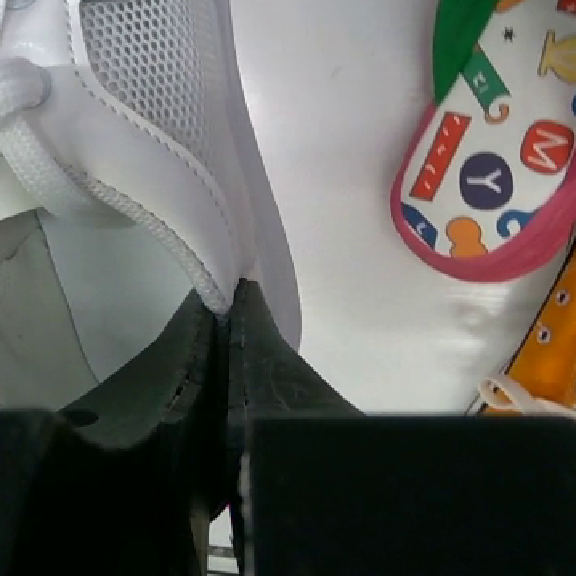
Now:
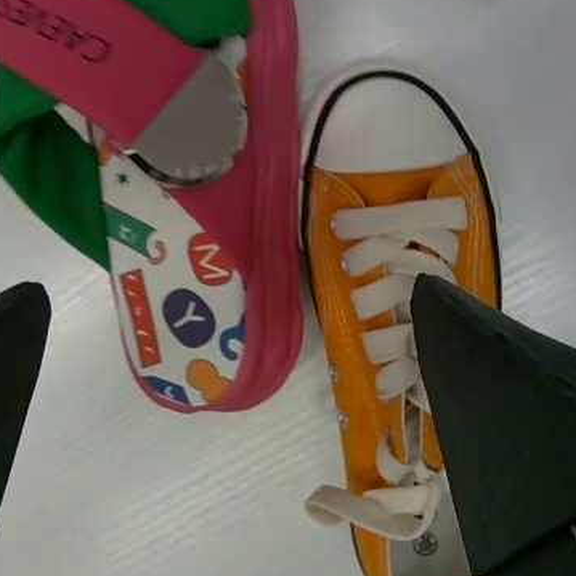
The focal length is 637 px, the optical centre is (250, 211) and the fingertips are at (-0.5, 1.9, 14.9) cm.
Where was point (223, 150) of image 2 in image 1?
out of view
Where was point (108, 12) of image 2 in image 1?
out of view
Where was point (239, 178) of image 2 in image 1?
out of view
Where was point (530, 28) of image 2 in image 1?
out of view
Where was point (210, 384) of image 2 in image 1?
[466, 244]
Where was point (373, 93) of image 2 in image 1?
out of view
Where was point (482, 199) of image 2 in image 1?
out of view
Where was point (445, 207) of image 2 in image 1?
out of view
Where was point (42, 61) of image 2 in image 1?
out of view
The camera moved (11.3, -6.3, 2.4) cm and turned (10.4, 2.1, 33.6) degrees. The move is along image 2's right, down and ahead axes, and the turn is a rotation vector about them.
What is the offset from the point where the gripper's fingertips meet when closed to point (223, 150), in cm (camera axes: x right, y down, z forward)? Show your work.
Match in image 1: out of view, so can't triangulate
Depth ≈ 22.7 cm
Right of the camera = (x - centre x) · depth / focal length = (223 - 250) · 22.7 / 637 = -1.0 cm
Down from the camera = (y - centre y) · depth / focal length = (150 - 211) · 22.7 / 637 = -2.2 cm
From the fingertips = (right, down, depth) - fingertips = (-1.0, -2.2, 22.7) - (-0.5, 1.9, 14.9) = (-0.5, -4.1, 7.8) cm
Between the fingers? no
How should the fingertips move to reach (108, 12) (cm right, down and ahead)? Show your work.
Match in image 1: out of view, so can't triangulate
Depth ≈ 21.8 cm
Right of the camera = (x - centre x) · depth / focal length = (108 - 250) · 21.8 / 637 = -4.9 cm
Down from the camera = (y - centre y) · depth / focal length = (12 - 211) · 21.8 / 637 = -6.8 cm
From the fingertips = (right, down, depth) - fingertips = (-4.9, -6.8, 21.8) - (-0.5, 1.9, 14.9) = (-4.4, -8.7, 6.9) cm
Between the fingers? no
